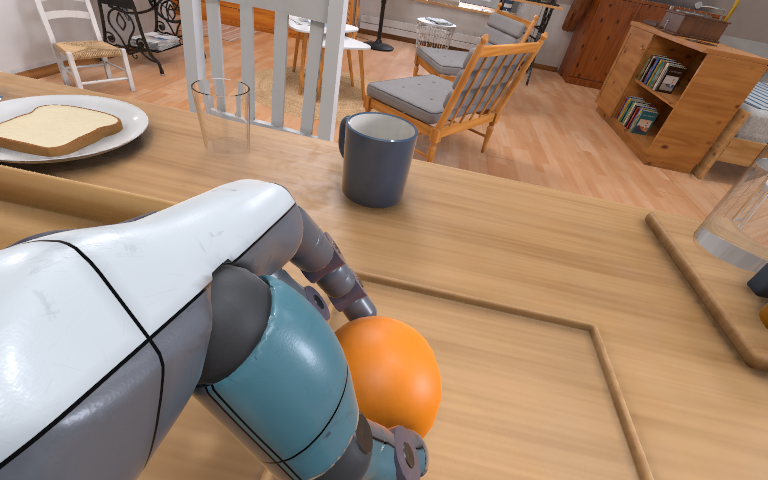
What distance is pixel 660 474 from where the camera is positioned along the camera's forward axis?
25.7 centimetres

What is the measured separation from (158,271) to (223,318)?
1.7 cm

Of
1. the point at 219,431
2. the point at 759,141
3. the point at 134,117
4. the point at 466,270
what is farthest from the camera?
the point at 759,141

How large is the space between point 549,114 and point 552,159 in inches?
43.41

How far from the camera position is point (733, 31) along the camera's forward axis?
14.813ft

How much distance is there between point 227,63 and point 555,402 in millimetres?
3721

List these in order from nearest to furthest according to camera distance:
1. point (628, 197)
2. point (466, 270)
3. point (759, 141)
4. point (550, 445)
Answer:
point (550, 445) → point (466, 270) → point (628, 197) → point (759, 141)

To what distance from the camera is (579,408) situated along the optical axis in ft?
0.927

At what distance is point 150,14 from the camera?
3.235 metres

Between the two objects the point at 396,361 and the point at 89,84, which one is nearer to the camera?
the point at 396,361

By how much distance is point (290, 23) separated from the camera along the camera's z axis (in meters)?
2.746

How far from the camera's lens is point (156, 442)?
0.073m

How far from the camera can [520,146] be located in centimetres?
276.2

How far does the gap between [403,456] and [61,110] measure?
61.4 cm

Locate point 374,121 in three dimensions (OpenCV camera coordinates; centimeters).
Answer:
(-1.2, -14.7, 46.8)

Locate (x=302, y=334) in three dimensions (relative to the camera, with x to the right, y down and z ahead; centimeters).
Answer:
(-2.1, 2.5, 9.8)

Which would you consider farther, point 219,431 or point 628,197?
point 628,197

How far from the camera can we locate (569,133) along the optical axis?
316.3 centimetres

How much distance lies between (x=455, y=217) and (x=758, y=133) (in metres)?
3.289

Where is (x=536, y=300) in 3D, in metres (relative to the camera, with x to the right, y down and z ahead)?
(0.152, 0.060, 0.375)

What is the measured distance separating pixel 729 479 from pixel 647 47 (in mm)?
3809

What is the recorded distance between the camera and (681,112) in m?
2.594

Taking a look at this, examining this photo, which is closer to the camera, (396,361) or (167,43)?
(396,361)
